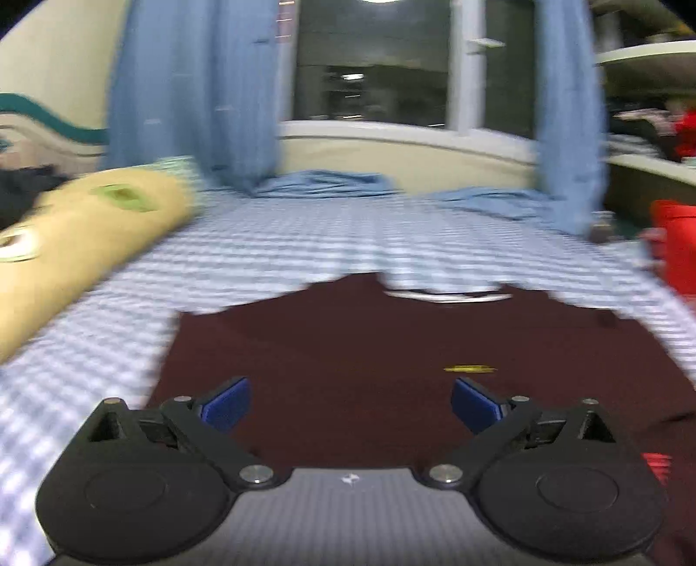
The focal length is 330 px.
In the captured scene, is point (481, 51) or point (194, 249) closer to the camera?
point (194, 249)

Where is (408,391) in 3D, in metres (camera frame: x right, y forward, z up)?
(0.044, 0.245, -0.070)

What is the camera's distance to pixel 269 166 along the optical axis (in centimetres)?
115.4

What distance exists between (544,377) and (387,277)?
0.891 feet

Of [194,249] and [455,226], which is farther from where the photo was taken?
[455,226]

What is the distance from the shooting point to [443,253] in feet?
1.956

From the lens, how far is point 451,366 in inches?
10.86

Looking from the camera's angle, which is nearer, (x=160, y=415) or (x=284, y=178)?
(x=160, y=415)

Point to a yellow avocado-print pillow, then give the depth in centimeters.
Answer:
[78, 244], 37.8 centimeters

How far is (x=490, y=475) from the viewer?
56mm

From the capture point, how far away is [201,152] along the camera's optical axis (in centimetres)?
115.1

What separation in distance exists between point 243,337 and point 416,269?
313 millimetres

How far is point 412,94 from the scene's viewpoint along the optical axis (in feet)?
4.005

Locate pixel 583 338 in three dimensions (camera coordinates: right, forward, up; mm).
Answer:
(288, 327, -44)

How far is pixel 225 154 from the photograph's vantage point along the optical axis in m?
1.111

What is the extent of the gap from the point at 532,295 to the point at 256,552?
485 mm

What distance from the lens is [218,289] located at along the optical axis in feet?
1.350

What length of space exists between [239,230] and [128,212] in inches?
10.13
